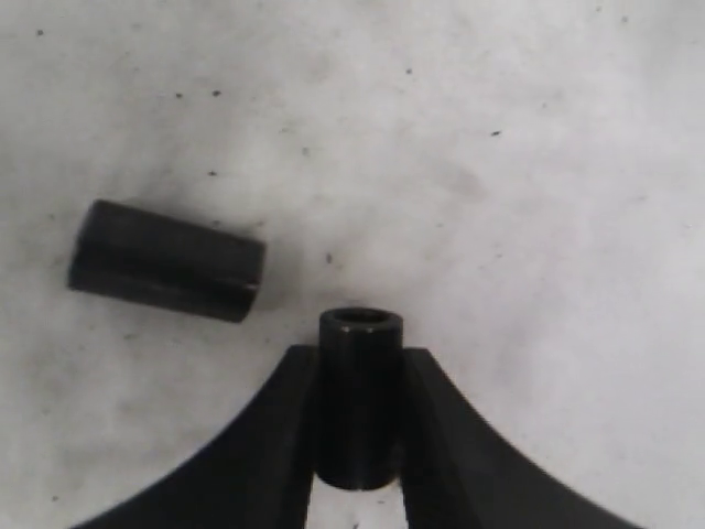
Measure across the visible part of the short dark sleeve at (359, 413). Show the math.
Physical size ~ 3.7 cm
Endpoints: (357, 489), (362, 308)
Size in pixels = sqrt((362 - 357)**2 + (489 - 308)**2) = 181 px
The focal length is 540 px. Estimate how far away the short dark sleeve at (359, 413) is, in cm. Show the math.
Depth = focal length * physical size / size in pixels = 540 * 3.7 / 181 = 11.0 cm
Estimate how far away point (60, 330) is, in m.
0.11
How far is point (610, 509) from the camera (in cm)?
16.6
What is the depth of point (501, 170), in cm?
14.5
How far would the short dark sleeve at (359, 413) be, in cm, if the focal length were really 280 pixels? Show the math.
Depth = focal length * physical size / size in pixels = 280 * 3.7 / 181 = 5.7 cm
